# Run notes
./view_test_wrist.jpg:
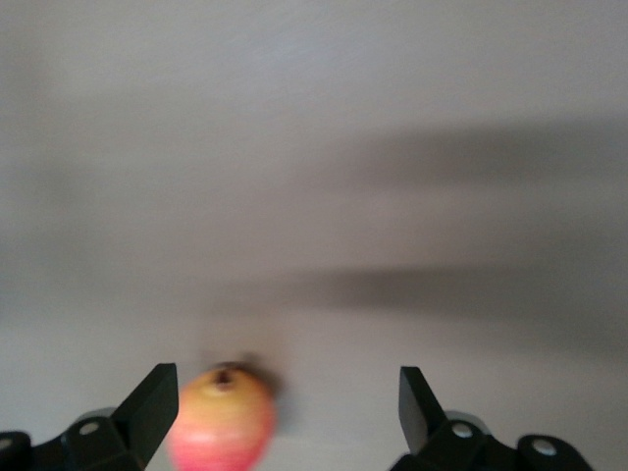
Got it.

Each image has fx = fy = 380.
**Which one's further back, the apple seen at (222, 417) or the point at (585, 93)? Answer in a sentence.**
Between the apple seen at (222, 417) and the point at (585, 93), the more distant from the lens is the apple seen at (222, 417).

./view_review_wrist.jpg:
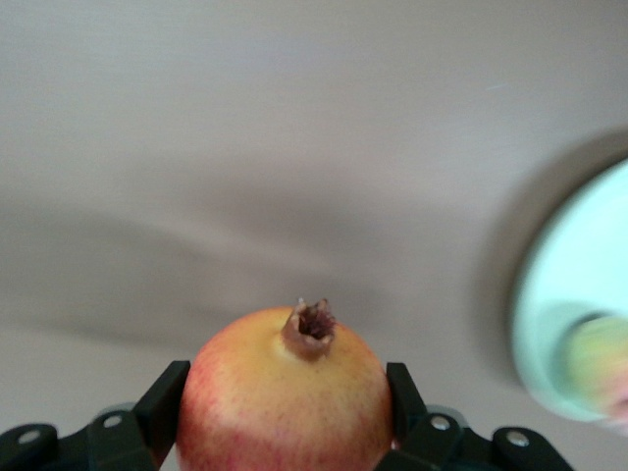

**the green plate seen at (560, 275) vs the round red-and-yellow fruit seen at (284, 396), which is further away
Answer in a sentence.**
Comparing the green plate seen at (560, 275) with the round red-and-yellow fruit seen at (284, 396), the object at greater depth is the green plate.

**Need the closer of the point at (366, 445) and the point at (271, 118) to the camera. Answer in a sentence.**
Out of the point at (366, 445) and the point at (271, 118), closest to the camera is the point at (366, 445).

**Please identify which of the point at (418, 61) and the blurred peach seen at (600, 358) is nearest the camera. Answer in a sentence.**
Measured from the camera, the closer of the point at (418, 61) and the blurred peach seen at (600, 358) is the point at (418, 61).

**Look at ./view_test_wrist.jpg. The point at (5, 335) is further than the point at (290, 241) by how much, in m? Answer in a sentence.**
Along the optical axis, the point at (5, 335) lies beyond the point at (290, 241) by 0.098 m.

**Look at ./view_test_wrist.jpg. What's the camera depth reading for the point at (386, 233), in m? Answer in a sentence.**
The distance between the camera and the point at (386, 233) comes out to 0.242 m.

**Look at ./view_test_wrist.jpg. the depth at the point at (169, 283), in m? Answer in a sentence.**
Seen from the camera, the point at (169, 283) lies at a depth of 0.293 m.

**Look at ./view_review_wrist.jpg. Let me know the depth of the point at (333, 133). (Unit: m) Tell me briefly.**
The point at (333, 133) sits 0.223 m from the camera.

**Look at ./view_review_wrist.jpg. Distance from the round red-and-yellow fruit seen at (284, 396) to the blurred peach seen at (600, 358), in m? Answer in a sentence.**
The estimated distance from the round red-and-yellow fruit seen at (284, 396) to the blurred peach seen at (600, 358) is 0.261 m.

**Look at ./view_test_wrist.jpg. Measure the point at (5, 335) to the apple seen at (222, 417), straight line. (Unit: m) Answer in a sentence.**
Going straight from the point at (5, 335) to the apple seen at (222, 417) covers 0.248 m.

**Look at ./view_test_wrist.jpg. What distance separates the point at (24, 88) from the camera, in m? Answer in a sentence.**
The range from the camera to the point at (24, 88) is 0.259 m.

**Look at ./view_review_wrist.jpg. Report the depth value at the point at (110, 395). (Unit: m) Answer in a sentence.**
Along the camera's viewing axis, the point at (110, 395) is 0.247 m out.

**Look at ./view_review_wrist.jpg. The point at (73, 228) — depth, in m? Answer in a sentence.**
The distance between the lens and the point at (73, 228) is 0.213 m.

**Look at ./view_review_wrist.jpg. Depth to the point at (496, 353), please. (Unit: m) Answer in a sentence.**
The range from the camera to the point at (496, 353) is 0.297 m.

